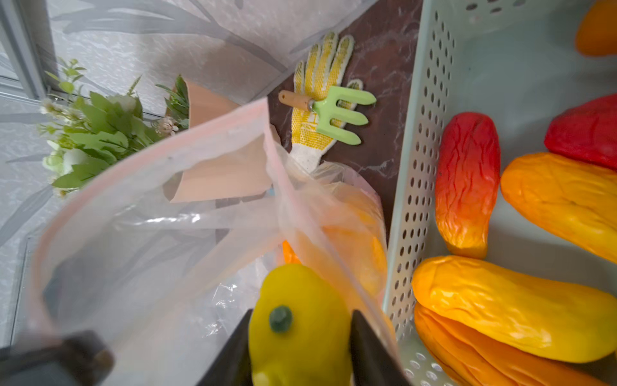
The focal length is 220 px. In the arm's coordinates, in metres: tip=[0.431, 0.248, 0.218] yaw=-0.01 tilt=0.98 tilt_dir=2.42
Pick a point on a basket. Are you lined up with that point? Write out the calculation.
Basket: pixel (500, 65)
Going straight down, the gripper lands at: (429, 268)
Offset right in the picture: about 0.055 m
Offset up in the picture: about 0.176 m
Picture right, in the arm's axes = (cos(yaw), sin(yaw)) = (cos(-0.01), sin(-0.01)) = (1.000, -0.010)
Picture up, in the arm's axes = (-sin(yaw), cos(yaw)) = (0.010, 1.000)
Move = offset right * picture right + offset up * picture up = 0.055 * (1.000, -0.010) + 0.176 * (0.010, 1.000) = (0.057, 0.175) m
Target = tip + move = (0.431, 0.248) + (0.057, 0.175) = (0.488, 0.423) m
Distance to move = sqrt(0.057^2 + 0.175^2) = 0.184 m
Lined up (within 0.02 m)? 0.184 >= 0.02, so no
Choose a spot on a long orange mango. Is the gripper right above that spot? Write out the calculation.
Long orange mango: pixel (470, 153)
Going straight down, the gripper lands at: (429, 268)
Offset right in the picture: about 0.035 m
Offset up in the picture: about 0.093 m
Picture right, in the arm's axes = (cos(yaw), sin(yaw)) = (cos(-0.01), sin(-0.01)) = (1.000, -0.010)
Picture up, in the arm's axes = (-sin(yaw), cos(yaw)) = (0.010, 1.000)
Move = offset right * picture right + offset up * picture up = 0.035 * (1.000, -0.010) + 0.093 * (0.010, 1.000) = (0.036, 0.093) m
Target = tip + move = (0.431, 0.248) + (0.036, 0.093) = (0.467, 0.341) m
Distance to move = sqrt(0.036^2 + 0.093^2) = 0.100 m
Lined up (within 0.02 m)? 0.100 >= 0.02, so no
